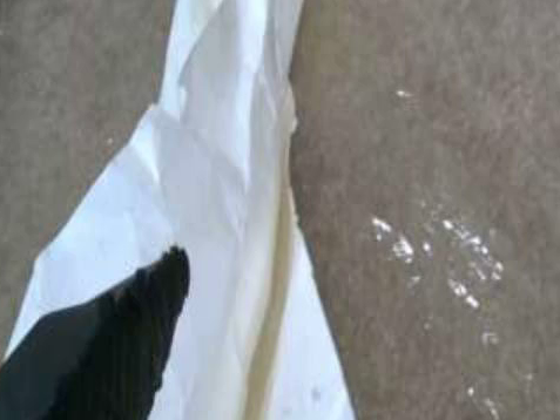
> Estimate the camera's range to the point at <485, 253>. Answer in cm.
21.4 cm
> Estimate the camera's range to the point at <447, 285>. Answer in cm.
21.3 cm
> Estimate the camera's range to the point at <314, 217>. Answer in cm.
23.9 cm
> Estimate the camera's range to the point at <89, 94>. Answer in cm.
29.4 cm
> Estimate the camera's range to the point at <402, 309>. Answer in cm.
21.4 cm
